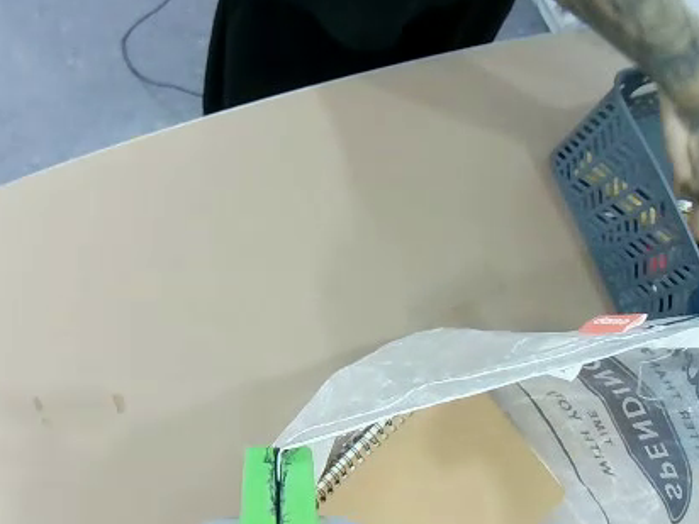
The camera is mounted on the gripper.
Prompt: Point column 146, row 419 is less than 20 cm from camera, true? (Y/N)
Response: N

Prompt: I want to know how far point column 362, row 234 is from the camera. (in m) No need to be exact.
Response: About 0.47 m from the camera.

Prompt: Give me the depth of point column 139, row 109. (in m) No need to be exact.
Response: It's 1.43 m away.

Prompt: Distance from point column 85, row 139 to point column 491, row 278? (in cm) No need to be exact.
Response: approx 124 cm

